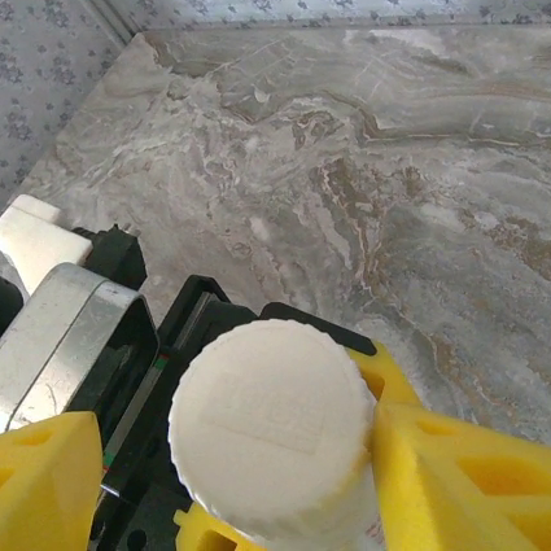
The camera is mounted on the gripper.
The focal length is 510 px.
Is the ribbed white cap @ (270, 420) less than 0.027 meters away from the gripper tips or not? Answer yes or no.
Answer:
yes
